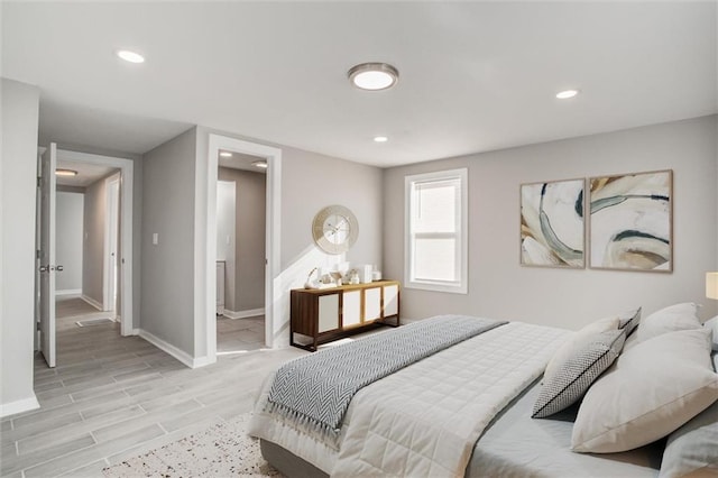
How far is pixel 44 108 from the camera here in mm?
3201

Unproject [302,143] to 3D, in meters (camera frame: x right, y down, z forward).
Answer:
(-0.66, -1.12, 4.29)

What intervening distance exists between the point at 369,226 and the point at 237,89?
10.2 feet

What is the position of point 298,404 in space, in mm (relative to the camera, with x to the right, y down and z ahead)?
(-284, 782, 1738)

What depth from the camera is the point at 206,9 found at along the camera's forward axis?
1.81 meters

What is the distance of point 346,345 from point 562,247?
289 centimetres

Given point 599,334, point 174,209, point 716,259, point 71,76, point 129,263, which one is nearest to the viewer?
point 599,334

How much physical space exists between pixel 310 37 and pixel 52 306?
3.49 metres

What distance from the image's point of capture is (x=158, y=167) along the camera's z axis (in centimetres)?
445

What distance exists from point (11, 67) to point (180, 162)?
1.60 meters

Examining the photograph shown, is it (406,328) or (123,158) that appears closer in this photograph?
(406,328)

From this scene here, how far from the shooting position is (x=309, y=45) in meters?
2.13

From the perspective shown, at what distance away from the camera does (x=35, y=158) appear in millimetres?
2732

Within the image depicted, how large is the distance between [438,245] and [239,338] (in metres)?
2.93

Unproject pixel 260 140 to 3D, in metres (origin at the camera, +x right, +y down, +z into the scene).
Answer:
(-1.11, -1.11, 4.17)

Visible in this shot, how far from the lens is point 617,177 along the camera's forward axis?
3.66m

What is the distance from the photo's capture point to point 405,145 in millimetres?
4332

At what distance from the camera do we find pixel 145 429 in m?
2.44

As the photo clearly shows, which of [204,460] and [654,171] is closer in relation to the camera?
[204,460]

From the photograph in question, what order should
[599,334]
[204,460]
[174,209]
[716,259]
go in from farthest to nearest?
1. [174,209]
2. [716,259]
3. [204,460]
4. [599,334]

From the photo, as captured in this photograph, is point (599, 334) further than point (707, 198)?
No

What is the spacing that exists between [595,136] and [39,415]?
5.39 m

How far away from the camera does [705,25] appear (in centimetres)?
192
